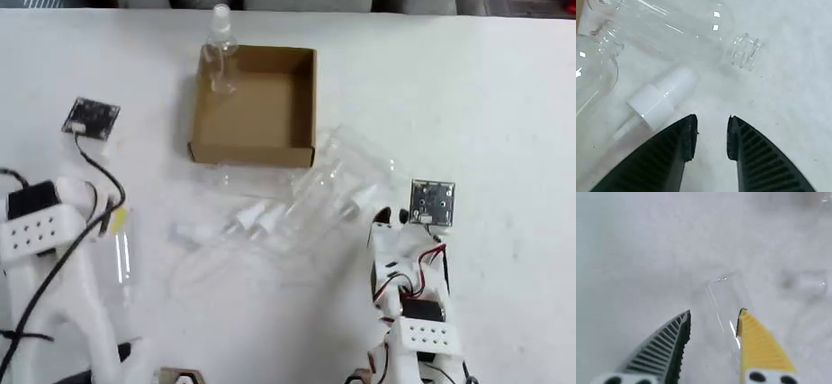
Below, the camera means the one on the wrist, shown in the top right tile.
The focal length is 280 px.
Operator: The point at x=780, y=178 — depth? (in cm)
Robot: 9.4 centimetres
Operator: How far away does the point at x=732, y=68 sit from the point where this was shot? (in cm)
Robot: 18.8 centimetres
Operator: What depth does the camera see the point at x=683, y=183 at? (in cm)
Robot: 15.7 centimetres
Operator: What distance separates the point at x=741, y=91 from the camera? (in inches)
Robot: 7.1 inches
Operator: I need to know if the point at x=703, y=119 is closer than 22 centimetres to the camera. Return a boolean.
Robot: True
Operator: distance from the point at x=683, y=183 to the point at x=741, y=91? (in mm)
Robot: 66 millimetres
